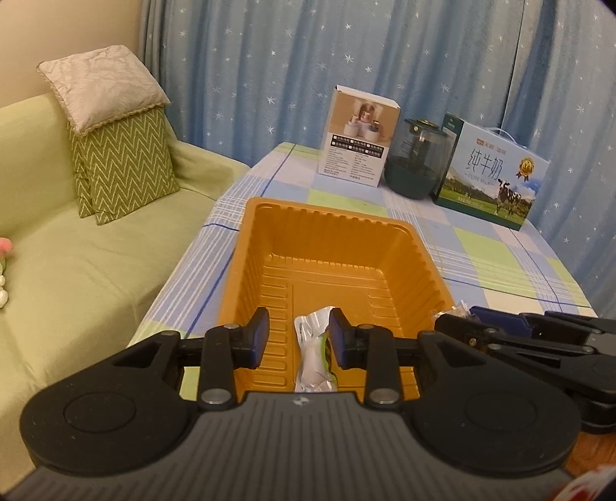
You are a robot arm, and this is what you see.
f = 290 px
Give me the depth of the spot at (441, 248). It's 17.5 in away.
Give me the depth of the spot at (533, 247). It's 21.1 in away.
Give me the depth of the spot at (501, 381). It's 2.2 in away.
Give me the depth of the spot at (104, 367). It's 2.4 in away.
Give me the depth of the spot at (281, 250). It's 13.9 in away.
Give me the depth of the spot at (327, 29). It's 29.0 in away.
